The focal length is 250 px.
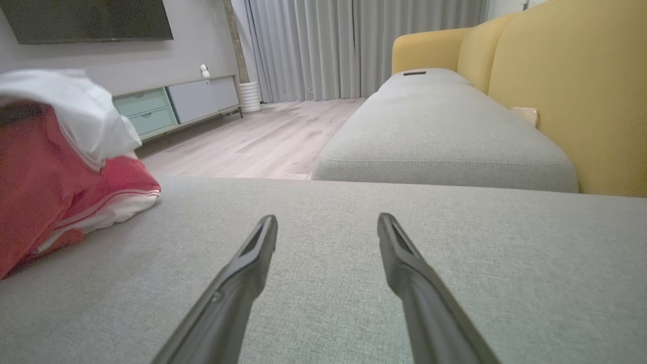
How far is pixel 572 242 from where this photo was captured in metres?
0.212

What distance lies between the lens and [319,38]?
332.6 cm

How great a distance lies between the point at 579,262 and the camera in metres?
0.192

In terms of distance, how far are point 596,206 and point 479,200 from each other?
12.3cm

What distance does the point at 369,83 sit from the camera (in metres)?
3.427

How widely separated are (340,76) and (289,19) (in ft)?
3.293

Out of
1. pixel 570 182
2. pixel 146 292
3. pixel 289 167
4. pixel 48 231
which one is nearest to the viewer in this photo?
pixel 146 292

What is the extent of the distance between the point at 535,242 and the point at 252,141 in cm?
206.9

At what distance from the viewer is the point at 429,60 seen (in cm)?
236.0

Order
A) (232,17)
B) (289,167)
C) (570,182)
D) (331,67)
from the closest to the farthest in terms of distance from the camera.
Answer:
(570,182)
(289,167)
(232,17)
(331,67)

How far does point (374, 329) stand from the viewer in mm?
162

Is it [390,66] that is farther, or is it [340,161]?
[390,66]

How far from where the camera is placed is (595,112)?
1.531 ft

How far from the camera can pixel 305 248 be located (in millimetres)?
239

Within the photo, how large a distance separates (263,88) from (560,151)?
4083 mm

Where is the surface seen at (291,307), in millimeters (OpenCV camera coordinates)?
(-24, 78, 184)

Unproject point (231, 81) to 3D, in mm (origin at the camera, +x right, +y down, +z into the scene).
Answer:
(-1044, -1381, 2804)

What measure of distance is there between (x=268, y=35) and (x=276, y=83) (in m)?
0.641

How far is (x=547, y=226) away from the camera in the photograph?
23.7 centimetres

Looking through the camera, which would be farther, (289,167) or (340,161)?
(289,167)

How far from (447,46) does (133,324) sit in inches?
112.37

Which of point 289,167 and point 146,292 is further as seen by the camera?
point 289,167

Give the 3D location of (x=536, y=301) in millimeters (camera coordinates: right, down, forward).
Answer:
(146, 68, 166)
